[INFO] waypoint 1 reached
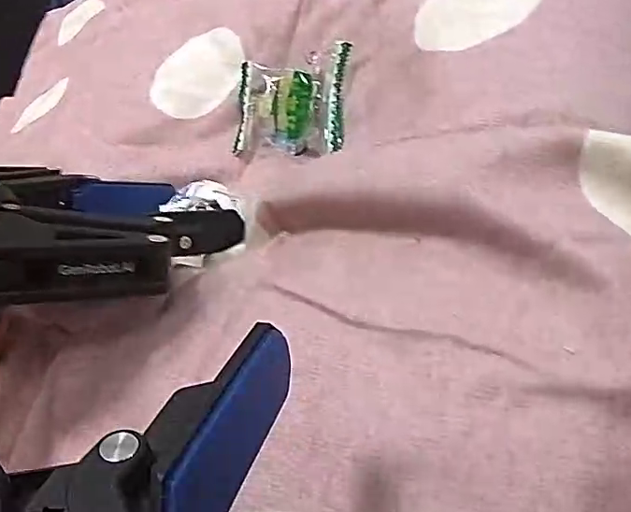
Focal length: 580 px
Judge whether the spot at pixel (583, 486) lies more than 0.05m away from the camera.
yep
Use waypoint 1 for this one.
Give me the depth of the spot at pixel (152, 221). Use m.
0.215m
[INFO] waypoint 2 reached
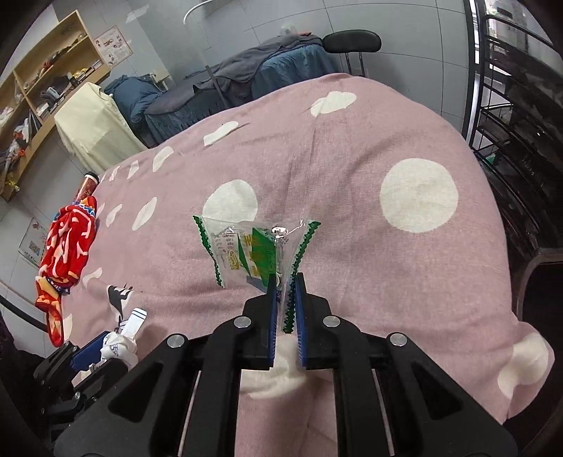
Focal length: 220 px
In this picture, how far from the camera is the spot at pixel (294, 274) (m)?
0.113m
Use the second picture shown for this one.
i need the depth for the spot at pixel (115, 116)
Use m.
1.010m
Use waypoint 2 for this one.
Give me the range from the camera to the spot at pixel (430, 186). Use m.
0.143m
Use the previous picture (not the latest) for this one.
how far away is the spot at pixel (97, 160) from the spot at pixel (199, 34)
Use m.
0.119m
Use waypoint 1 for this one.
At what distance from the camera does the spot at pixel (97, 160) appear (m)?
0.346m
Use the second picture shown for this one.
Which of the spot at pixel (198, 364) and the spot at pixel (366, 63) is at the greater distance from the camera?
the spot at pixel (366, 63)
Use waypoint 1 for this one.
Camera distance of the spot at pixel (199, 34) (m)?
0.389m
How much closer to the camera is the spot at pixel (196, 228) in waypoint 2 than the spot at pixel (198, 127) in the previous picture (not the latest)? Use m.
0.122m
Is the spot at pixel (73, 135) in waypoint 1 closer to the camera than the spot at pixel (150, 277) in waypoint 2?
nope
